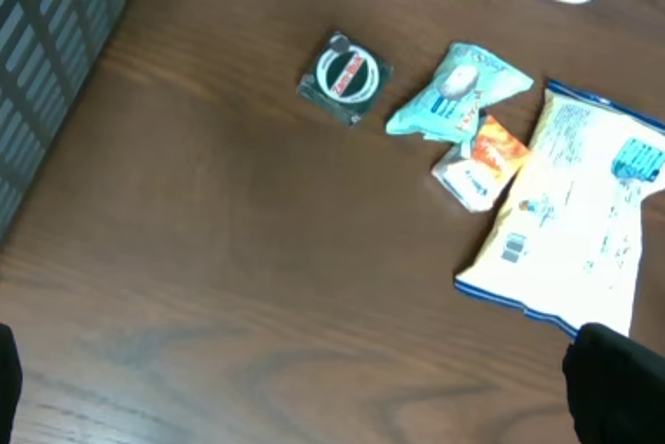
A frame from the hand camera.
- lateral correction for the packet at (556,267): Right by 20.9 cm.
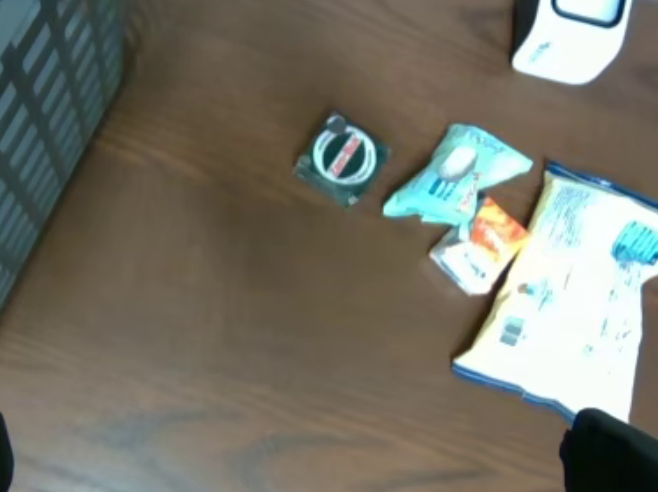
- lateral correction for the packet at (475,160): Right by 16.7 cm.
